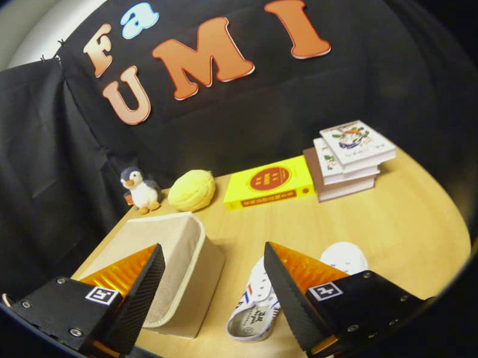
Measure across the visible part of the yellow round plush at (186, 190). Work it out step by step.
True size ≈ 14.6 cm
Edges: (169, 190), (214, 190)
Size in pixels = 214 - 169 = 45 px
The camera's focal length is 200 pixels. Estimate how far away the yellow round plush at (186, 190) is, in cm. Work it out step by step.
Depth = focal length · true size / size in pixels = 200 · 14.6 / 45 = 64.9 cm
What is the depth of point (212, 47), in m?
0.633
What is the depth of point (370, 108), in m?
0.558
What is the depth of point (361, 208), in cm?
33.5
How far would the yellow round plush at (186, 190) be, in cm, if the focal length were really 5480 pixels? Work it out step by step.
Depth = focal length · true size / size in pixels = 5480 · 14.6 / 45 = 1778.0 cm
